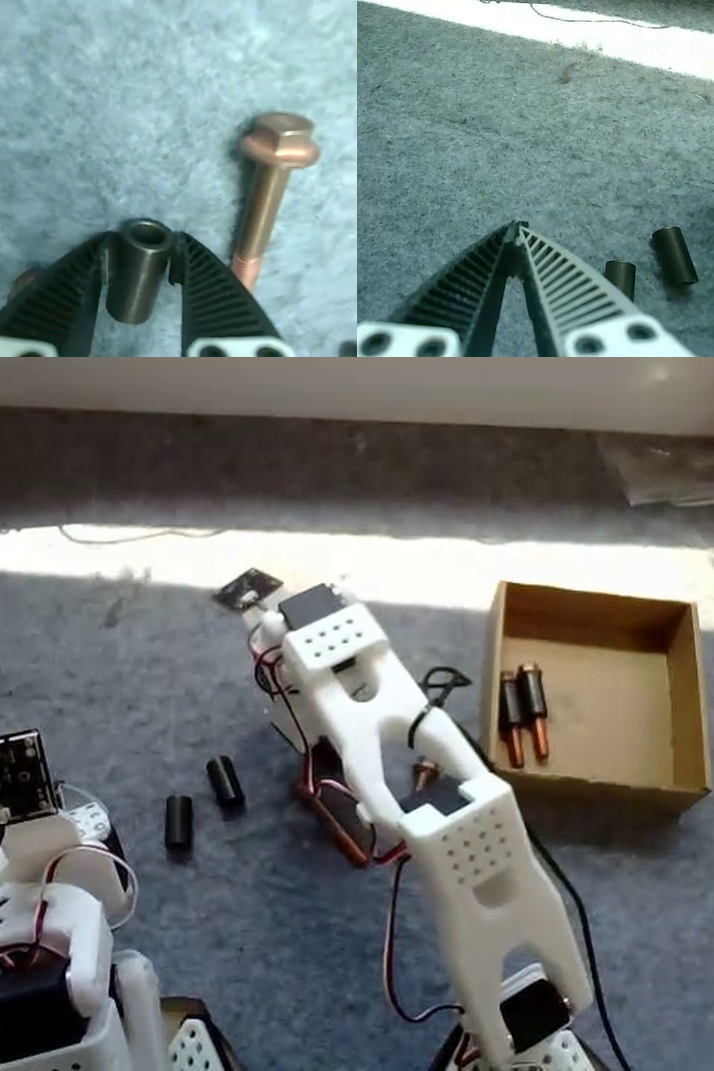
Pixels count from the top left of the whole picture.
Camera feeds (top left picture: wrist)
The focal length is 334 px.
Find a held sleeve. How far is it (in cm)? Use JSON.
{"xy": [144, 267], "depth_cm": 10.7}
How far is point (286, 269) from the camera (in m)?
0.123
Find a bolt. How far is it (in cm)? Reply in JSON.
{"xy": [271, 193], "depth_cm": 9.6}
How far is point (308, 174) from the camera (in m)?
0.105
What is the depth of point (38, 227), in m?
0.118
